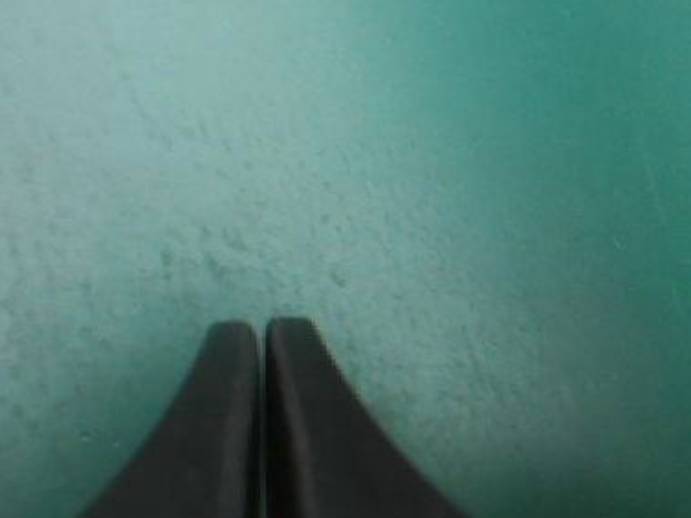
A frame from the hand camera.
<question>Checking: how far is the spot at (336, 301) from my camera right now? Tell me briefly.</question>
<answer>The spot at (336, 301) lies at roughly 0.375 m from the camera.</answer>
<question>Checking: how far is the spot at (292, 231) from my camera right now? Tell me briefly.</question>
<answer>The spot at (292, 231) lies at roughly 0.371 m from the camera.</answer>
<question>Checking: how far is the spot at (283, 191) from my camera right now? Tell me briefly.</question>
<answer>The spot at (283, 191) lies at roughly 0.375 m from the camera.</answer>
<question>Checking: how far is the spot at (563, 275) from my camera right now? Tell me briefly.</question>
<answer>The spot at (563, 275) lies at roughly 0.491 m from the camera.</answer>
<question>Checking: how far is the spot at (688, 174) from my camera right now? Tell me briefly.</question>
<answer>The spot at (688, 174) lies at roughly 0.631 m from the camera.</answer>
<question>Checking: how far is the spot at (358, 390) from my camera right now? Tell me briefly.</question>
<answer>The spot at (358, 390) lies at roughly 0.367 m from the camera.</answer>
